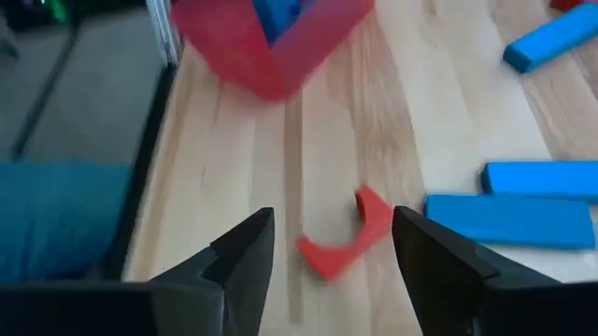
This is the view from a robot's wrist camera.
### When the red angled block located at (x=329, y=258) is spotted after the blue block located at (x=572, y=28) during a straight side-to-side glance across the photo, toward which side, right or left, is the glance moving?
left

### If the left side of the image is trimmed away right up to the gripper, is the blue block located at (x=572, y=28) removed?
no

